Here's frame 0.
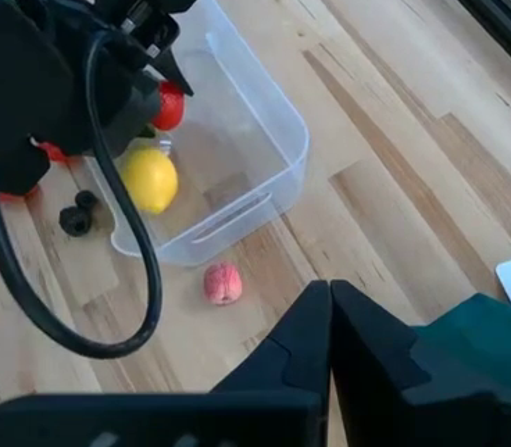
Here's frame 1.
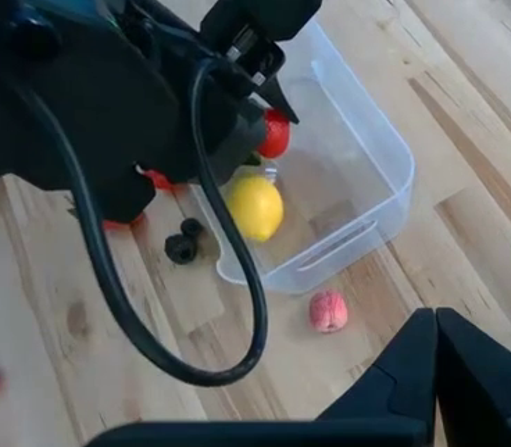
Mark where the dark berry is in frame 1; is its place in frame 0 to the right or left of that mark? Left
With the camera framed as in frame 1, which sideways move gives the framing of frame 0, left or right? Right
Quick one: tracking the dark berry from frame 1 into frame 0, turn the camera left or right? Left
